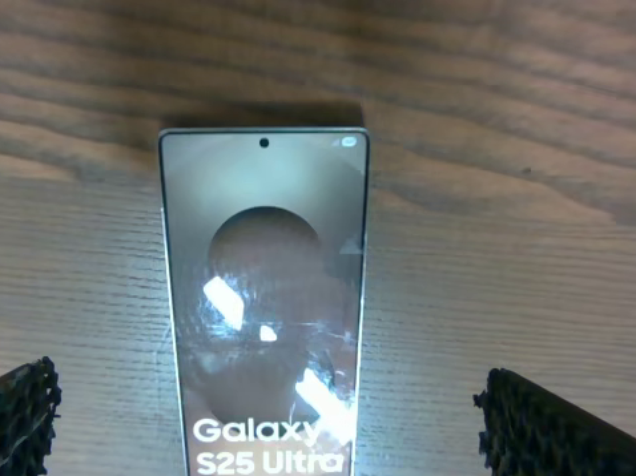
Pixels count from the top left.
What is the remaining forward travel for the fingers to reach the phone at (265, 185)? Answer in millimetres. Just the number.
81
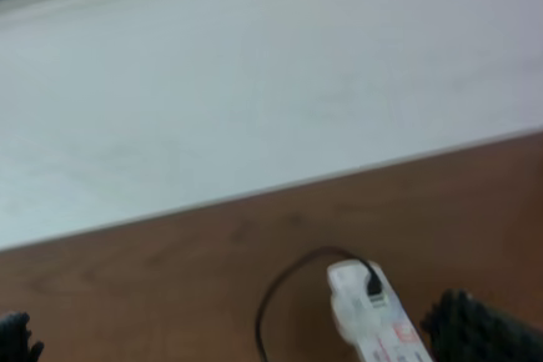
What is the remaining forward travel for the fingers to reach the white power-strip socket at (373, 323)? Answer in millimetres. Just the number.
255
